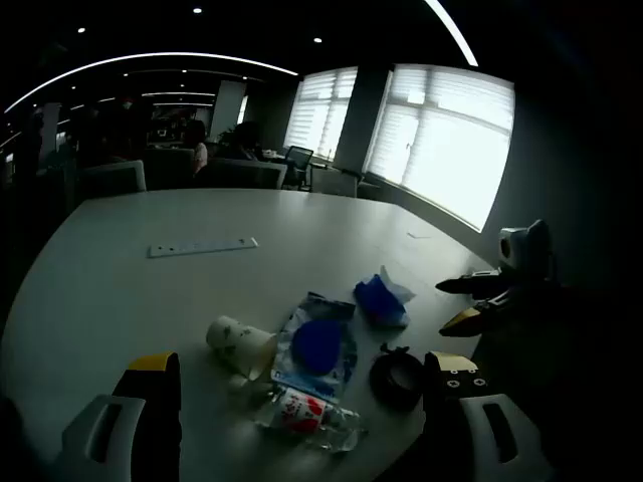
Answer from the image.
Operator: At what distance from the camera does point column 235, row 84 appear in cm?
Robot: 380.3 cm
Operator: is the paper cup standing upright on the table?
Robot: No, it's lying on its side
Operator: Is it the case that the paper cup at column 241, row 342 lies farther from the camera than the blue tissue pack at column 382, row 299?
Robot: No
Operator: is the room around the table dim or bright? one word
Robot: Dim
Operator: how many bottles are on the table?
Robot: One
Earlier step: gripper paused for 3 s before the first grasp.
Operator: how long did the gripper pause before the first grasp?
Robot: 3 s
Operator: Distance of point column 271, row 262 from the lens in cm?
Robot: 52.6 cm
